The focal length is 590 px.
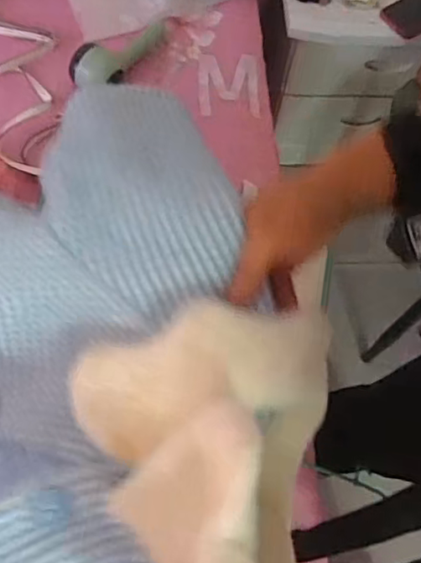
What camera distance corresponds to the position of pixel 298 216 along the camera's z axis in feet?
1.255

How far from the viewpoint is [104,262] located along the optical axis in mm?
400

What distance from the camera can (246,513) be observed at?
1.057 ft

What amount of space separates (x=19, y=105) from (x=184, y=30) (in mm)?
315

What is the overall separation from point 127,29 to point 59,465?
789 millimetres

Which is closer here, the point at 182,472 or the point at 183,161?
the point at 182,472

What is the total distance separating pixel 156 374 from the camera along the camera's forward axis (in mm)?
366

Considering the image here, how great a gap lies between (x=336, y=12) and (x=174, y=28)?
295 millimetres

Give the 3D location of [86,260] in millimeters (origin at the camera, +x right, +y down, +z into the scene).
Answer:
(-84, -14, 401)

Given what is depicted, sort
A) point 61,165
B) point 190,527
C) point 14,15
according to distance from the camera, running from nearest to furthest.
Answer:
point 190,527 < point 61,165 < point 14,15

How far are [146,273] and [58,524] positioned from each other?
6.32 inches

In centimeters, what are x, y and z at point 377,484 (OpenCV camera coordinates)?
(21.1, 25.4, 76.4)

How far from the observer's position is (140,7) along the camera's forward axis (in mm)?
968

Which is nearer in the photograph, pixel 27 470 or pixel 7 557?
pixel 7 557

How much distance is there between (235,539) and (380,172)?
24.3 cm

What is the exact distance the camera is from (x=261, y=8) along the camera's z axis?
1.014 meters

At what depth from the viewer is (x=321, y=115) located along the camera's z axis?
1280 millimetres

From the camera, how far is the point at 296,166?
4.678 ft

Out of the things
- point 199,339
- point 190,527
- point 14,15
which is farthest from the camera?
point 14,15

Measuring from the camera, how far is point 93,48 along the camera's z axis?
0.870 meters

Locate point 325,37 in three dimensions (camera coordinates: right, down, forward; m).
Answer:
(0.207, -0.438, 1.041)

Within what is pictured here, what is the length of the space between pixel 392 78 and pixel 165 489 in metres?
1.071

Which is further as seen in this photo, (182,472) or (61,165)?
(61,165)
